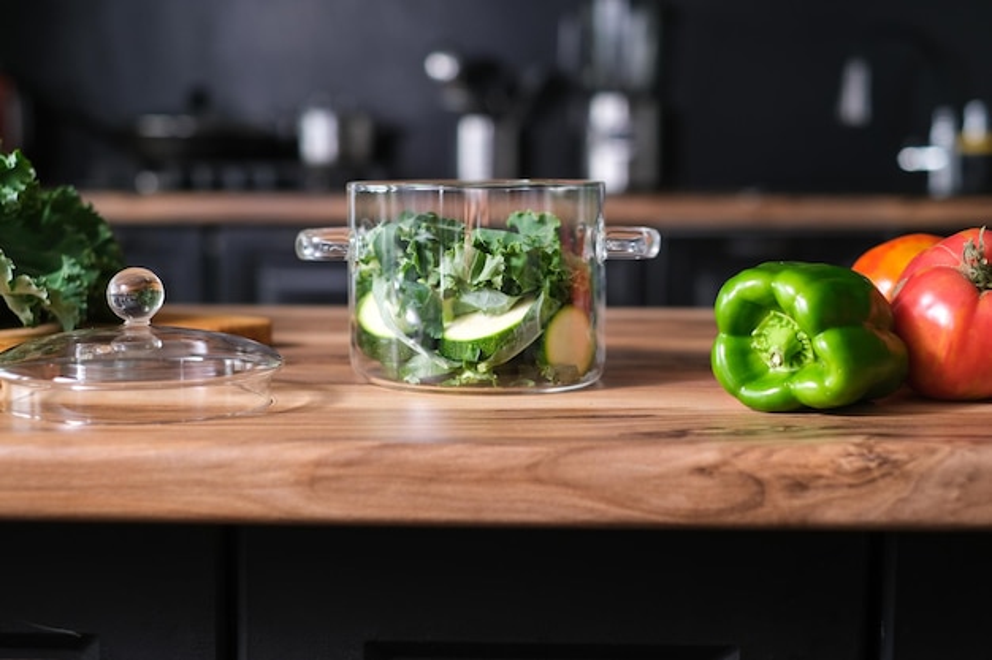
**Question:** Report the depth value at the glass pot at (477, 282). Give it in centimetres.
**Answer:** 119.8 centimetres.

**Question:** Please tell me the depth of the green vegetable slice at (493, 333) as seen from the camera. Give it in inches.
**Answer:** 47.2 inches.

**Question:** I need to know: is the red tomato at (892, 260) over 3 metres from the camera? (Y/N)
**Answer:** N.

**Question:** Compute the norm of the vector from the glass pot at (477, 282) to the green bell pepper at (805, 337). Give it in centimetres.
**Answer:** 19.7 centimetres.

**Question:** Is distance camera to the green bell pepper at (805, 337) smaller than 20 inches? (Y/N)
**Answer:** N.

